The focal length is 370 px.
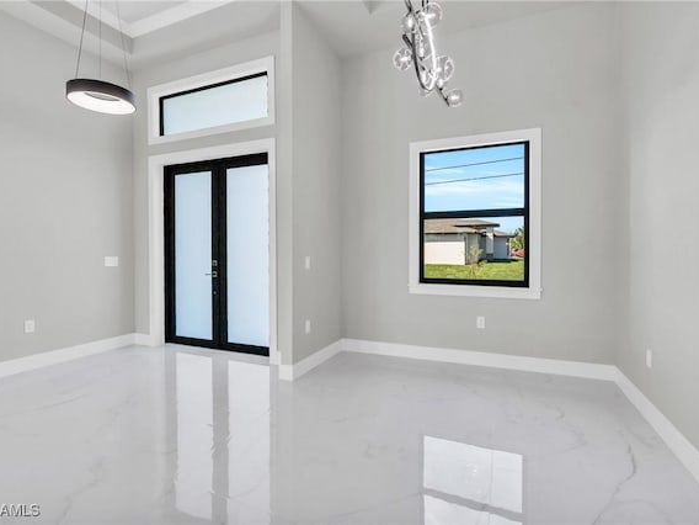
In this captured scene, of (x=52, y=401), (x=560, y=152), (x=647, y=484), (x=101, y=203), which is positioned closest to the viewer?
(x=647, y=484)

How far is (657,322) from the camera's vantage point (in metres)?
2.54

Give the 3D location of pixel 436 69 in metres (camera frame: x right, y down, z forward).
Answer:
(0.53, -1.17, 2.26)

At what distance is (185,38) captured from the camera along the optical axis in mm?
4084

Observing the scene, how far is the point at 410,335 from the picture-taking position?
13.6ft

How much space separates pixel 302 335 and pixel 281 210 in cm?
125

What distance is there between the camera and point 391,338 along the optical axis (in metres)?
4.22

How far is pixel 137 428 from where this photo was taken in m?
2.51

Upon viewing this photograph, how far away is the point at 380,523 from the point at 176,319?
4.01 metres

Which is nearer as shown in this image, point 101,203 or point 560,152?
point 560,152

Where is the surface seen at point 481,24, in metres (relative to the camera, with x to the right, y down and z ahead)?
(1.33, -2.40, 3.74)

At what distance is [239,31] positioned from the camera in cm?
395

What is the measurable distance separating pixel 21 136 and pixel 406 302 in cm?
432

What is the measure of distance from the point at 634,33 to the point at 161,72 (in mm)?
4909

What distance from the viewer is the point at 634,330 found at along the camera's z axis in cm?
295

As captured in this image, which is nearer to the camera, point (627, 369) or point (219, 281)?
point (627, 369)

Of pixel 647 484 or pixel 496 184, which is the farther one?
pixel 496 184

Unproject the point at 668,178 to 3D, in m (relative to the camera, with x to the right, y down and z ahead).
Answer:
(2.04, -0.54, 2.37)

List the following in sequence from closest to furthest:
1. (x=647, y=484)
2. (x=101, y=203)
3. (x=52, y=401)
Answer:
(x=647, y=484) → (x=52, y=401) → (x=101, y=203)

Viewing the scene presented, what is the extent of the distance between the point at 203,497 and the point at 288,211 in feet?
7.74

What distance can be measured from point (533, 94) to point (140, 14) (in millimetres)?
4282

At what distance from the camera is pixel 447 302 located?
3.98 metres

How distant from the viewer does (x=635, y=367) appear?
115 inches
